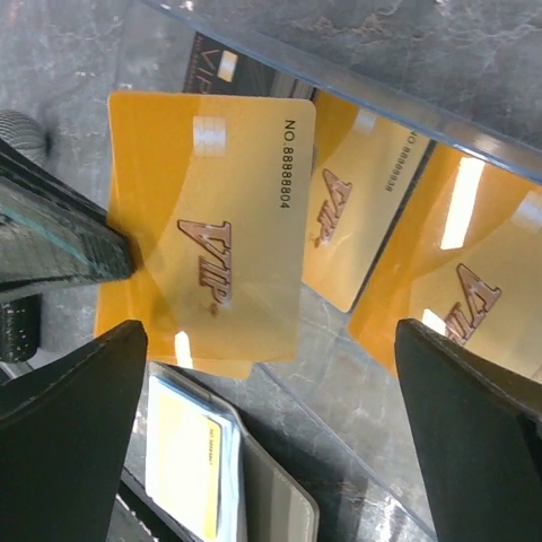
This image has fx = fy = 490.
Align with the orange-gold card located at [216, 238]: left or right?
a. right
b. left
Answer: b
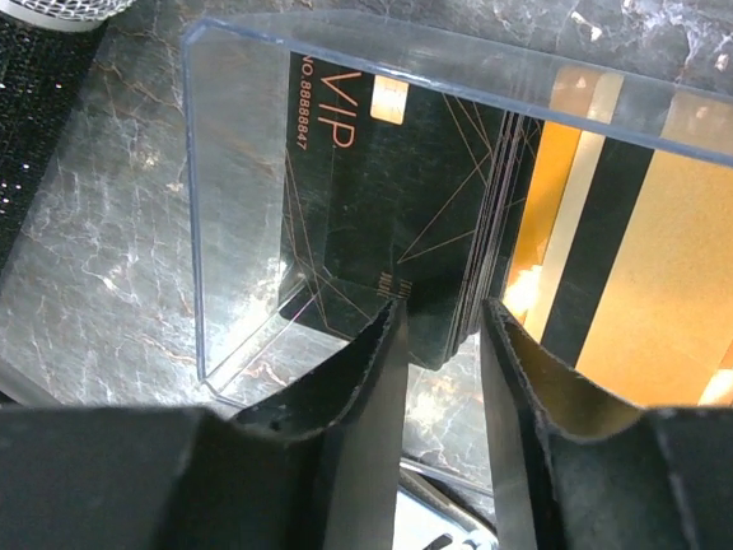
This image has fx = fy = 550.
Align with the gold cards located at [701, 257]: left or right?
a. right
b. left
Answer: a
